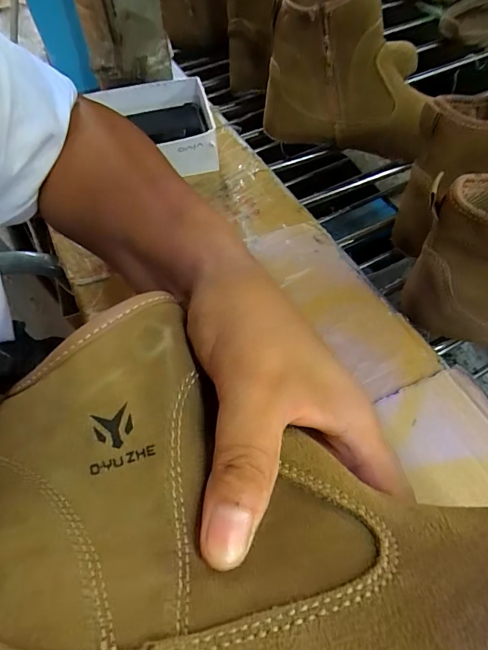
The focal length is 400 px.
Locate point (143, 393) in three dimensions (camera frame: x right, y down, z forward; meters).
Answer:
(-0.036, 0.024, 0.144)

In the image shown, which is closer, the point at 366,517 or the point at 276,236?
the point at 366,517

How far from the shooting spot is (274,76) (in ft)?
1.466

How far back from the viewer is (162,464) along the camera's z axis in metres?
0.136

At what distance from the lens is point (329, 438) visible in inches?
6.18

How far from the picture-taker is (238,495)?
0.402 ft

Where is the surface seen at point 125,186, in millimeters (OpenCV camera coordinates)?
(-68, -79, 229)

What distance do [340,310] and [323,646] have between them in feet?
0.869

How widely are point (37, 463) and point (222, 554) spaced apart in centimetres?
7.7

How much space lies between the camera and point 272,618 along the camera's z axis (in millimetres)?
101

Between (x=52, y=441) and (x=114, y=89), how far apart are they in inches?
15.79

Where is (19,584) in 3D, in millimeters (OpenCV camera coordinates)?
(-67, 77, 122)

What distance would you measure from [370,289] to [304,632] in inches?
11.32

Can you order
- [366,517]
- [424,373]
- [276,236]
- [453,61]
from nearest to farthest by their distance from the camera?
[366,517] < [424,373] < [276,236] < [453,61]

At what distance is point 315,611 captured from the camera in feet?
0.328

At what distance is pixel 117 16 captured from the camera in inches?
14.45

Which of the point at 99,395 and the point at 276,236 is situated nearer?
the point at 99,395

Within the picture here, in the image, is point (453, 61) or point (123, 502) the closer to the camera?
point (123, 502)

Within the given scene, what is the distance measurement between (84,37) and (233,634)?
1.654 ft

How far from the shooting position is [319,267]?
359mm

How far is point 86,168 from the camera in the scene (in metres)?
0.240

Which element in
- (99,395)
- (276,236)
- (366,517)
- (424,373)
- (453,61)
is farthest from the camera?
(453,61)

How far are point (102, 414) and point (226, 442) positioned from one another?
1.83 inches
